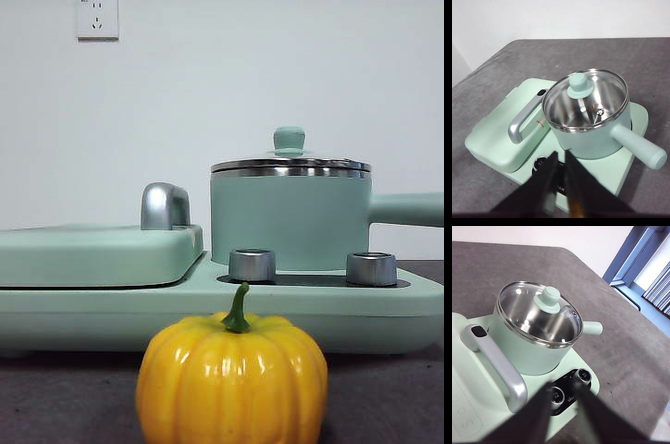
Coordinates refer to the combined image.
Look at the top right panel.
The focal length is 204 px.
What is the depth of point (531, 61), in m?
0.841
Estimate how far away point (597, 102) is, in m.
0.368
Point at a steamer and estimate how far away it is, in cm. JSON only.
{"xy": [593, 136], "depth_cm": 32.7}
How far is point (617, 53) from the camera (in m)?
0.695
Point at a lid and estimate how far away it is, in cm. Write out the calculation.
Position in the image: (583, 97)
Endpoints: (542, 110), (627, 91)
Size in pixels = √((627 − 542)² + (110 − 91)²) = 87 px
Physical size ≈ 15.0 cm
Distance = focal length × physical size / size in pixels = 204 × 15.0 / 87 = 35.2 cm
